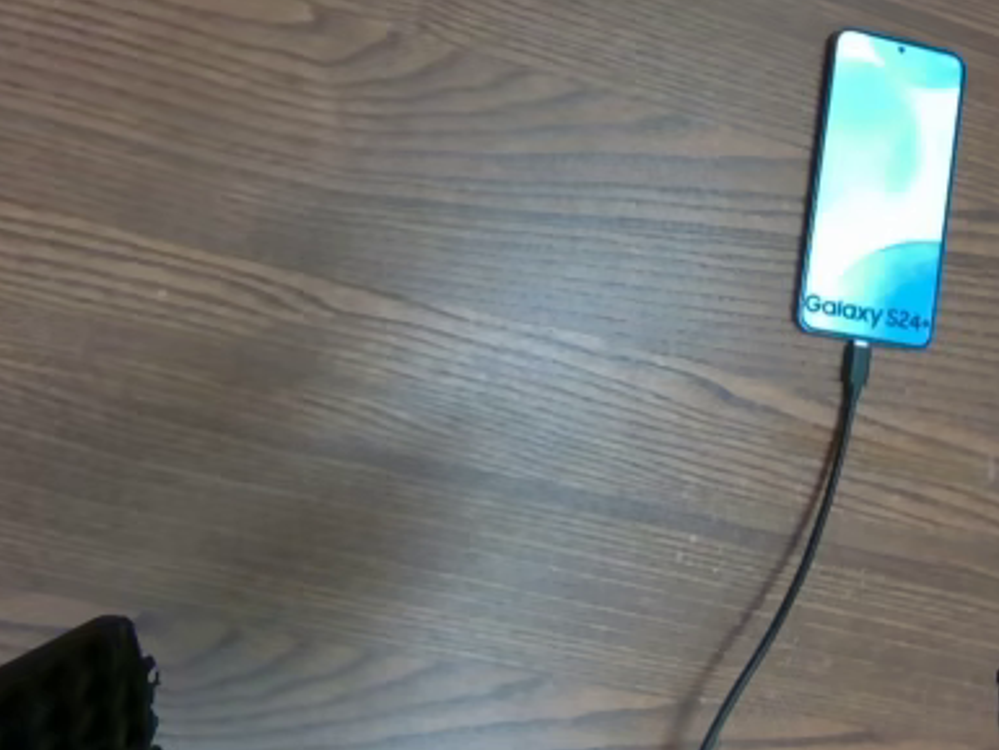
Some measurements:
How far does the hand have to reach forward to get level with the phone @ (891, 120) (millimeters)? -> 373 mm
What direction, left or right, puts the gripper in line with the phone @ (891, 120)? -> Right
